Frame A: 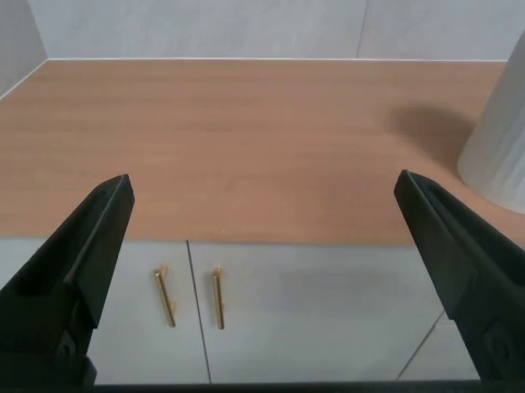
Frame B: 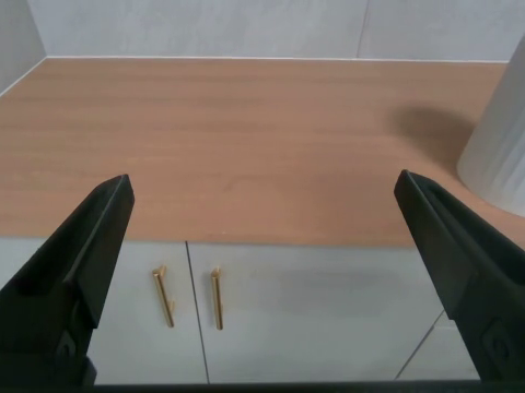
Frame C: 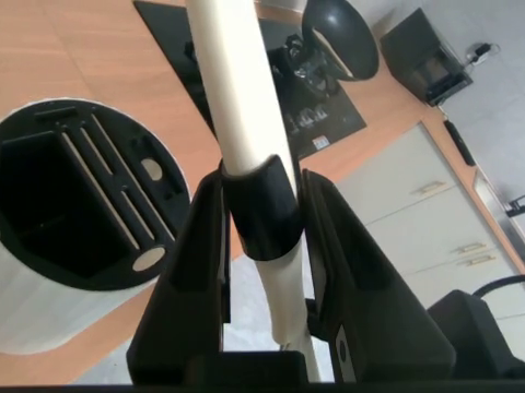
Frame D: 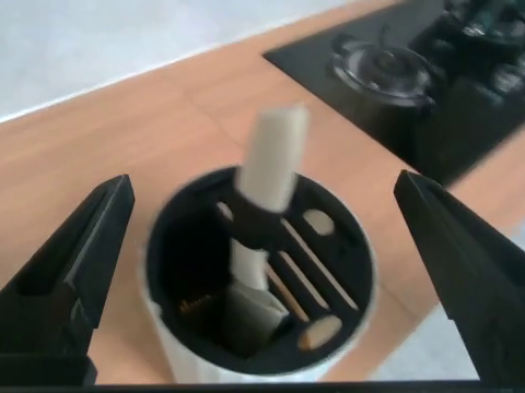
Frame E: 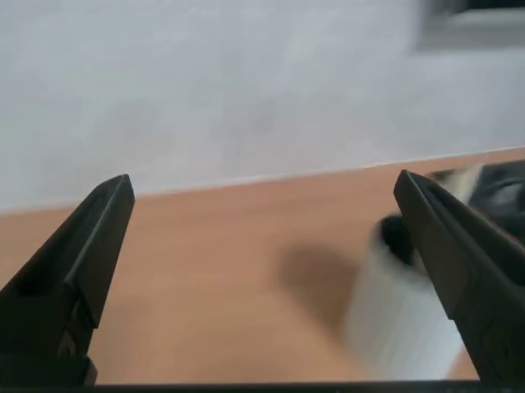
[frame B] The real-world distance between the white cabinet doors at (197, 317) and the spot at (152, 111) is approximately 38.9 cm.
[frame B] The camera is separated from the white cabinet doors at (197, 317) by 60.1 cm.
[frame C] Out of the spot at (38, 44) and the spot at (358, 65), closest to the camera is the spot at (38, 44).
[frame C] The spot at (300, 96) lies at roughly 86.7 cm from the camera.
